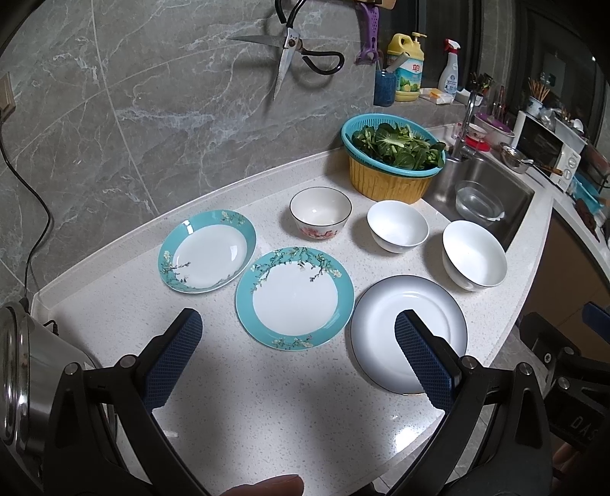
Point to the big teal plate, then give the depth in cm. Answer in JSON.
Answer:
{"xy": [293, 297], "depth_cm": 35.9}

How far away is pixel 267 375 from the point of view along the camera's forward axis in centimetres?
28.4

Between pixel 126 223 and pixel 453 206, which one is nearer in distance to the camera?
pixel 126 223

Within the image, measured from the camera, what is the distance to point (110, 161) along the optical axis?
0.290 m

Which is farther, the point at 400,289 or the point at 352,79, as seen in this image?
the point at 352,79

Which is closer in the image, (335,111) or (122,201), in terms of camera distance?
(122,201)

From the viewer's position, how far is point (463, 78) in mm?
786

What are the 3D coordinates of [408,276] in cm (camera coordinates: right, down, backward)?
(17.8, 4.9, -36.1)

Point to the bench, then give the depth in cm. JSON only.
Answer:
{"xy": [266, 411], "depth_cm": 25.0}

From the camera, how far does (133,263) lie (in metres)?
0.413

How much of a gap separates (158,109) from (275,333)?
399 mm

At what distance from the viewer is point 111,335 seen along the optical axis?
1.010ft

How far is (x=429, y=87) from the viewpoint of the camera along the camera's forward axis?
2.320ft

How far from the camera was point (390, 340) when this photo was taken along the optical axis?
0.306 m

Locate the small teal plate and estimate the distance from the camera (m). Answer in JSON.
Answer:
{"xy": [206, 256], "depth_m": 0.416}

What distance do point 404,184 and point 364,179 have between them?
89 millimetres

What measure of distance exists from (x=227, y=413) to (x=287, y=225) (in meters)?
0.350

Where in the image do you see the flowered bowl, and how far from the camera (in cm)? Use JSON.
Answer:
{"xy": [320, 213], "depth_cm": 47.1}

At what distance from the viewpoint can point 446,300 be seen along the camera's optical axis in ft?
1.071

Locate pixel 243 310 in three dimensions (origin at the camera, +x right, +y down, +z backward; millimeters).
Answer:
(-84, 95, -337)

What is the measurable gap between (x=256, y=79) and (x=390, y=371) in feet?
1.694
